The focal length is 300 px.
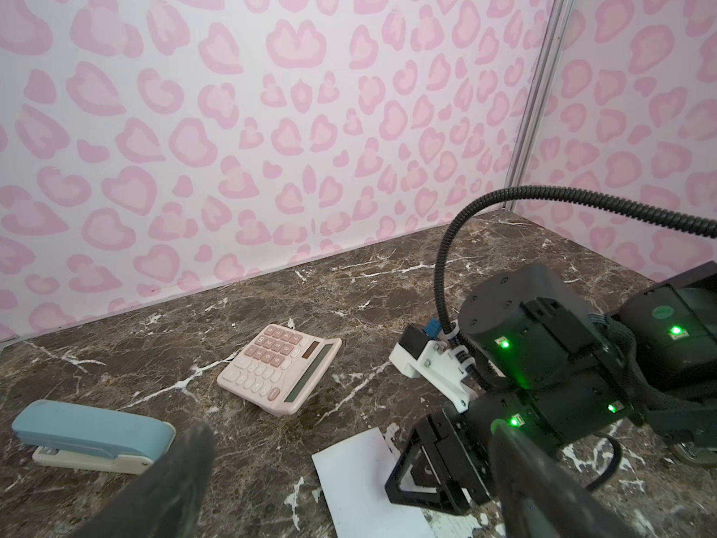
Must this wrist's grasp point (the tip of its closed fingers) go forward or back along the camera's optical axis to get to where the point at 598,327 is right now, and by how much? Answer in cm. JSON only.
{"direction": "forward", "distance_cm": 10.9}

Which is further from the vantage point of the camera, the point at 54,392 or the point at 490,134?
the point at 490,134

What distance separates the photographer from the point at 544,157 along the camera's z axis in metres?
0.803

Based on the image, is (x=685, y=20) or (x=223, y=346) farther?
(x=685, y=20)

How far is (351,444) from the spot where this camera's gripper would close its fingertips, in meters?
0.295

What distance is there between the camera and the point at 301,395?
0.353 metres

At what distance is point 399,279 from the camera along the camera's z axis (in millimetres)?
609

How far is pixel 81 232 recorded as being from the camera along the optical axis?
0.478m

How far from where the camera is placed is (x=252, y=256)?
63.1 cm

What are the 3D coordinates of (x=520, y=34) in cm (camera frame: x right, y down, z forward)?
(36.3, -49.0, 68.2)

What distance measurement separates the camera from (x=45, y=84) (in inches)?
15.29

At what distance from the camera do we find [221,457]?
341 mm

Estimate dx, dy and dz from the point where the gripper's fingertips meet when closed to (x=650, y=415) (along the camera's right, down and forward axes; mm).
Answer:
(174, 29, 87)

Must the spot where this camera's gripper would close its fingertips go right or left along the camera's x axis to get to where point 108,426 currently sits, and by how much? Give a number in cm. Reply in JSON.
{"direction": "left", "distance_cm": 26.1}

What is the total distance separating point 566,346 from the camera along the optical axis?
20.1cm

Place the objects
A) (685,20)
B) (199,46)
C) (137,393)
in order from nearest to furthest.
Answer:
(137,393) → (199,46) → (685,20)

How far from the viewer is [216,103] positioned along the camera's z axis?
0.484 metres

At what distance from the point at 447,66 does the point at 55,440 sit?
2.709ft

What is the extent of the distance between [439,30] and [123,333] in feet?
2.552

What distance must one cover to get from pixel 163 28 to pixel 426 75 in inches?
18.46

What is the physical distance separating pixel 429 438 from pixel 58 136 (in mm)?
598

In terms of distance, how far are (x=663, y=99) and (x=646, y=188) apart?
0.156 metres

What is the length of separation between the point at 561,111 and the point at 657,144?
0.207 metres

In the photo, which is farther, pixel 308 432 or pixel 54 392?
pixel 54 392

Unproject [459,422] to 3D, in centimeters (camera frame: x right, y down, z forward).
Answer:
(8.2, 11.8, 25.1)

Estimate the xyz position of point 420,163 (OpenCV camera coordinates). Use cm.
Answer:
(14.6, -23.4, 71.8)

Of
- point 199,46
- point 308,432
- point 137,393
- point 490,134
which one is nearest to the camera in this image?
point 308,432
